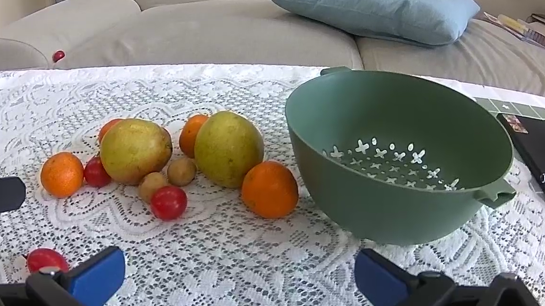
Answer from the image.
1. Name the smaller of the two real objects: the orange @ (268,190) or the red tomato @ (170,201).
The red tomato
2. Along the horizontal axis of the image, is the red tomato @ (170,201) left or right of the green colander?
Left
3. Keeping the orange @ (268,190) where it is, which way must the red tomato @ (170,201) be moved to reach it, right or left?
Right
